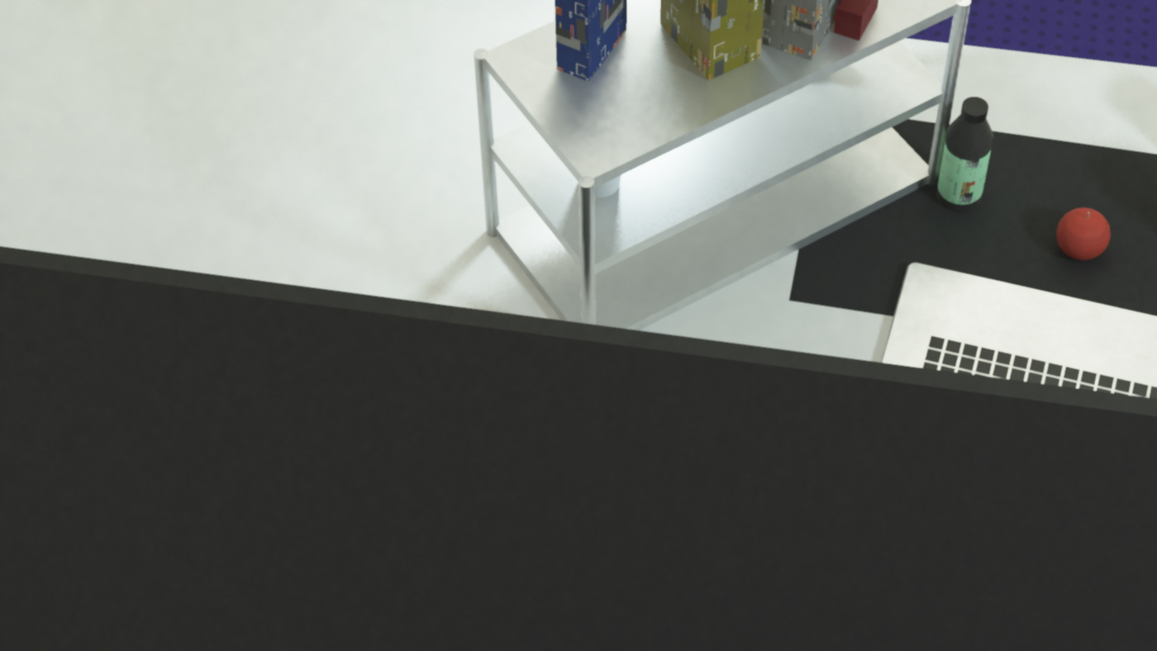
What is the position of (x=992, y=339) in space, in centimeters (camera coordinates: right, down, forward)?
(46.5, 1.6, 257.6)

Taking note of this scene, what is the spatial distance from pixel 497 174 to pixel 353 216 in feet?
0.594

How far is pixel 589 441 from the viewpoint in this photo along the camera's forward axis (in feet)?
7.527

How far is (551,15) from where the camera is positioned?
291.0 centimetres

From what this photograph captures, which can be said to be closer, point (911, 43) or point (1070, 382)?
point (1070, 382)

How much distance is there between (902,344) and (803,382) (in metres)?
0.450

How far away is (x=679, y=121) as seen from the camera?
2.393 m

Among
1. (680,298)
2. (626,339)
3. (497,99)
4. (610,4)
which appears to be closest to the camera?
(626,339)

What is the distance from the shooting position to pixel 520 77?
7.987ft

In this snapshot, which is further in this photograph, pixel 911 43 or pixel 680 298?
pixel 911 43

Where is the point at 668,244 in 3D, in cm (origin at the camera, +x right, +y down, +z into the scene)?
(10.5, -9.4, 266.1)

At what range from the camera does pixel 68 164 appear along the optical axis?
9.083 feet

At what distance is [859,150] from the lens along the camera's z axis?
274.3cm

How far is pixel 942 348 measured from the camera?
2569mm

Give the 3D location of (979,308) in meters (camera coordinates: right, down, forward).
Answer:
(0.456, -0.019, 2.603)

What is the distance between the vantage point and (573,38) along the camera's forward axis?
7.832 feet

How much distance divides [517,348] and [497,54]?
0.410 meters

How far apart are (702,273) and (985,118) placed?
366 millimetres

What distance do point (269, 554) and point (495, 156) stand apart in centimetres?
51.7

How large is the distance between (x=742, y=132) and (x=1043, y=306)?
0.397 metres

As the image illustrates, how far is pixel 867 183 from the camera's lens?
8.898ft

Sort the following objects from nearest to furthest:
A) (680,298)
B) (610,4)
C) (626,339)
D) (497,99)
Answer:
(626,339), (610,4), (680,298), (497,99)

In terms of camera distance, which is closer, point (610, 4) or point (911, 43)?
point (610, 4)
